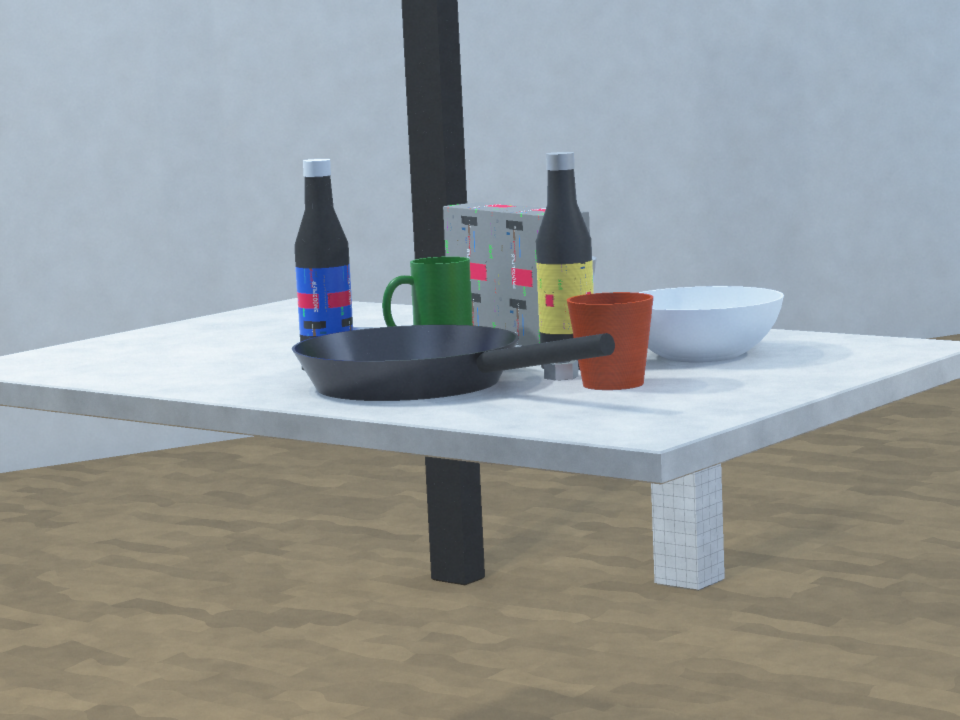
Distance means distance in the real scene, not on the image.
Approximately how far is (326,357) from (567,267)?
278 mm

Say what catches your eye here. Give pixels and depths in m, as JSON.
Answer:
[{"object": "bottle", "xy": [561, 251], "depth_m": 2.413}, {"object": "pan", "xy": [429, 371], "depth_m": 2.285}]

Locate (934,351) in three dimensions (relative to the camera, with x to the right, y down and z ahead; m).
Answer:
(0.490, -0.009, 2.446)

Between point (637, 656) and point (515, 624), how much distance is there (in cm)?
29.8

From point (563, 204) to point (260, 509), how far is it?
263.7 centimetres

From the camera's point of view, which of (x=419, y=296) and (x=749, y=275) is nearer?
(x=419, y=296)

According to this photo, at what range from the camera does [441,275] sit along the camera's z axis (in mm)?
2541

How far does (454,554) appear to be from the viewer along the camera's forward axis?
4239 millimetres

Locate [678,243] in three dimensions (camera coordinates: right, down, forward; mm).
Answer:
(553, -324, 6322)

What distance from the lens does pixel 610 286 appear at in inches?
245.36

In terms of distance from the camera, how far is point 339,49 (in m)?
5.76

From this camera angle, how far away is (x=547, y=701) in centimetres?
353.3

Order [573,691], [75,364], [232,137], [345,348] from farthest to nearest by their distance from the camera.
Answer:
[232,137], [573,691], [75,364], [345,348]

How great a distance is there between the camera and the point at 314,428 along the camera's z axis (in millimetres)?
2255

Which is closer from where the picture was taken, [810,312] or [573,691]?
[573,691]

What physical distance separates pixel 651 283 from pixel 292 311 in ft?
11.12

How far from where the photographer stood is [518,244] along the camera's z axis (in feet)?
8.51

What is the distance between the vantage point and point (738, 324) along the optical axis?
2.40m
